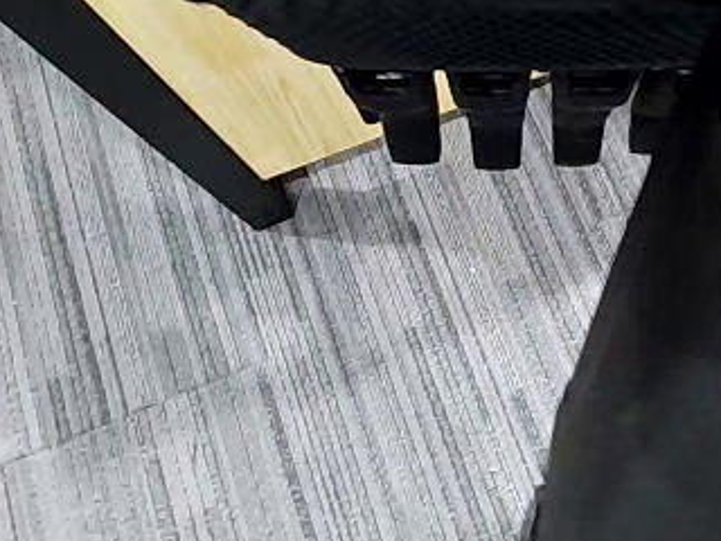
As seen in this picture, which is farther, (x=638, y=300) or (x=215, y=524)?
(x=215, y=524)

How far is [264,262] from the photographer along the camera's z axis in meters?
0.71

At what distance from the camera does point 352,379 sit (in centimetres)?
66.1

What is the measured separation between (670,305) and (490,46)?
39 mm

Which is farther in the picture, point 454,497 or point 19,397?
point 19,397

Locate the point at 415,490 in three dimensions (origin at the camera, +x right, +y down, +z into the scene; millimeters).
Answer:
(50, 194, 622)

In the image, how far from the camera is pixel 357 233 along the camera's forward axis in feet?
2.28

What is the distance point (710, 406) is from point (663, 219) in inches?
0.70

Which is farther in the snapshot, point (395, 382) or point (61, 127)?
point (61, 127)

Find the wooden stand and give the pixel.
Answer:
(233, 59)

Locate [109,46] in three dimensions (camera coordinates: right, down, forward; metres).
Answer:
(-0.137, -0.128, 0.432)

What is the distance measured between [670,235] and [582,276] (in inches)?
23.40

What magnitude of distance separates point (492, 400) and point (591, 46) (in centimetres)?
57.5

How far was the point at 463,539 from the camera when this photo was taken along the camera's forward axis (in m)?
0.60

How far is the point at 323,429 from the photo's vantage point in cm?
65.7

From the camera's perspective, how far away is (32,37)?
41.5cm

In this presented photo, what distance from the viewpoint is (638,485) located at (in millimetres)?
66

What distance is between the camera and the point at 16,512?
2.334ft
